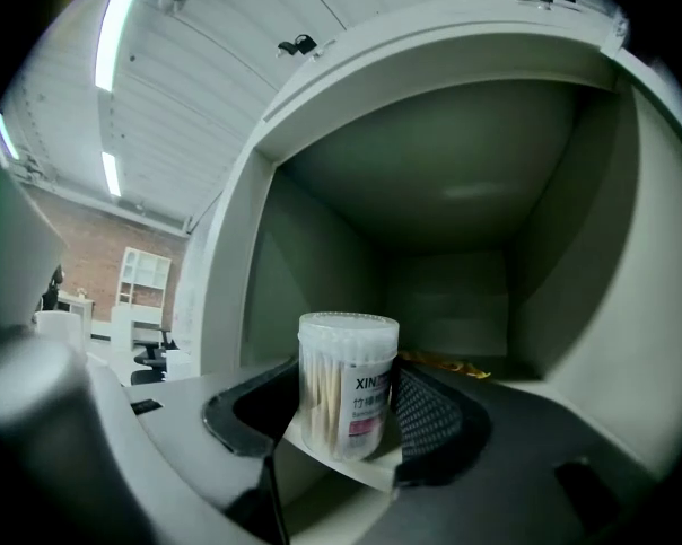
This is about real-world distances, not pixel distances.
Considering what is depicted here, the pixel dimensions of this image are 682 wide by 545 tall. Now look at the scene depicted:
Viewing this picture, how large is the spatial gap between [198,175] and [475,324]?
294.1 centimetres

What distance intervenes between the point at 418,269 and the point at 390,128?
0.35 metres

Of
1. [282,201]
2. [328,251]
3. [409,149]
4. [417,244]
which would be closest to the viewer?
[409,149]

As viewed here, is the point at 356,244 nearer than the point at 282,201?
No

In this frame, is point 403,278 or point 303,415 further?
point 403,278

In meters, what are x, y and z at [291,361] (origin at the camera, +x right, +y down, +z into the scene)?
(-0.028, 0.050, 0.088)

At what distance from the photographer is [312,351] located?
0.08 meters

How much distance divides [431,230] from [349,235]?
0.15 metres

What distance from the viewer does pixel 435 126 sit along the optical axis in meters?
0.10

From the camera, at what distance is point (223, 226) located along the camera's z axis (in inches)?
3.84

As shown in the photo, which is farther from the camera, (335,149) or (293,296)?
(293,296)

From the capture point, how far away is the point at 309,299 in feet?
0.66

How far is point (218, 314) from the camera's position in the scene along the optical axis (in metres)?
0.09

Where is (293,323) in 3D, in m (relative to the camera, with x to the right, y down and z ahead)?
(-0.052, 0.055, 0.179)

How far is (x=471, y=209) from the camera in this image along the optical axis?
0.20 metres

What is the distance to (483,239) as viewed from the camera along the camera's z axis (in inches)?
10.85

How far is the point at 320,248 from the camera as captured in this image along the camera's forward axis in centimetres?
22.2

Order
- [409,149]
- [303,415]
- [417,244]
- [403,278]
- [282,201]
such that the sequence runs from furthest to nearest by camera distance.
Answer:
1. [403,278]
2. [417,244]
3. [282,201]
4. [409,149]
5. [303,415]

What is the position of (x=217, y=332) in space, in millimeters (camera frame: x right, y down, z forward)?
(-77, 37, 90)

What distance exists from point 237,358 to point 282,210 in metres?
0.14

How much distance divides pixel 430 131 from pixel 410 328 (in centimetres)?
38.9

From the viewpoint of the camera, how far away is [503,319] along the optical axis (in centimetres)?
27.3
